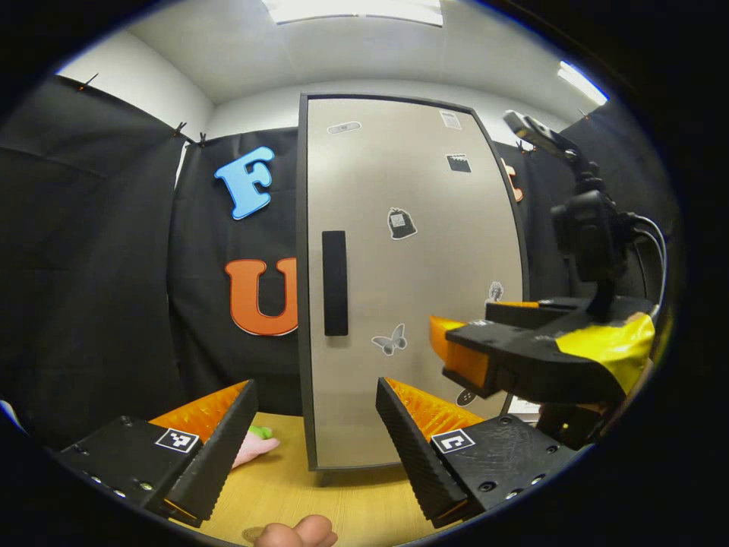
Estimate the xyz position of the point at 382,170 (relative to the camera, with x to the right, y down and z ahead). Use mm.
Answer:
(32, -176, 334)

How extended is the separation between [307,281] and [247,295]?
525 mm

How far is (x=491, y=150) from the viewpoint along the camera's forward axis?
0.376 metres

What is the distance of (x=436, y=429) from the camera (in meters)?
0.082

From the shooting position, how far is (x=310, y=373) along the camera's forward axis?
0.294 metres

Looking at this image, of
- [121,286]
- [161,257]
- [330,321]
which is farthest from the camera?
[161,257]

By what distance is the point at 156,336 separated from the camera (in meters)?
0.560

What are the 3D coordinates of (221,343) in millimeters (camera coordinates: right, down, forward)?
(-484, 276, 687)

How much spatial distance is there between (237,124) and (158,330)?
134.9 cm

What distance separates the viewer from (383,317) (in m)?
0.315

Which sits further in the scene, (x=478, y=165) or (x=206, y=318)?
(x=206, y=318)

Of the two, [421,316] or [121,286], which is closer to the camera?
[421,316]

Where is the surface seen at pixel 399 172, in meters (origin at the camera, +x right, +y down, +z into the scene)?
(0.059, -0.174, 0.338)

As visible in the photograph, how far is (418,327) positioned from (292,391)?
1.993 ft

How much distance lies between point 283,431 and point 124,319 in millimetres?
658

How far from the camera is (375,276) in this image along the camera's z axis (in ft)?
1.044

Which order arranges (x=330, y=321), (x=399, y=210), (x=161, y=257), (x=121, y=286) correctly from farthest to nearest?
1. (x=161, y=257)
2. (x=121, y=286)
3. (x=399, y=210)
4. (x=330, y=321)

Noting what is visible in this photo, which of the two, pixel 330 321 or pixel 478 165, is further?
pixel 478 165

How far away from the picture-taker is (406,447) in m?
0.081

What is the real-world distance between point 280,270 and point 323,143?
20.62 inches

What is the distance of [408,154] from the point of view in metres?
0.344

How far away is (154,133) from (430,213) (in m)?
1.033

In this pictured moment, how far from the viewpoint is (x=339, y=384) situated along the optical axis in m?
0.301
